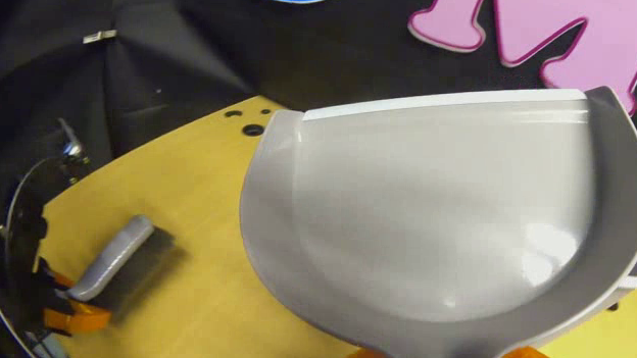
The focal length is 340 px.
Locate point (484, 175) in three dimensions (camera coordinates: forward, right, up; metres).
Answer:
(0.134, 0.075, 0.002)

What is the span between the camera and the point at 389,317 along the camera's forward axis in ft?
0.409

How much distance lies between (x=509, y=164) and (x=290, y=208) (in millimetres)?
111

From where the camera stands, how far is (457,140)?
0.145 meters

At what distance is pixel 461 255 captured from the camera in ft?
0.415

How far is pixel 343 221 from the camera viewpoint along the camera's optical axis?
15.5 cm

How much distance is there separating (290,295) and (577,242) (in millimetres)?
126

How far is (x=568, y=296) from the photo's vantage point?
0.289 feet

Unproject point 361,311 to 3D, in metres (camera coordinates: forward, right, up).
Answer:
(0.128, 0.015, -0.064)

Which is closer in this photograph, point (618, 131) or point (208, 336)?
point (618, 131)

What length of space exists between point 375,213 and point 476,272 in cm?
5.6

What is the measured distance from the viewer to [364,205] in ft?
0.503

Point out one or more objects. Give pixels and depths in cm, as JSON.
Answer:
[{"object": "dustpan", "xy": [440, 213], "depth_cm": 13.7}]

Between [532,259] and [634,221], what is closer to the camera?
[634,221]

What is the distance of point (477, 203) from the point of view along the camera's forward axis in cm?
13.2

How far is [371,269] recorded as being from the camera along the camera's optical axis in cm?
14.1

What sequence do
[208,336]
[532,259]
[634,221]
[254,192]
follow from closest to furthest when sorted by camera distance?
1. [634,221]
2. [532,259]
3. [254,192]
4. [208,336]

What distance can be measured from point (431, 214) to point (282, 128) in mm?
95
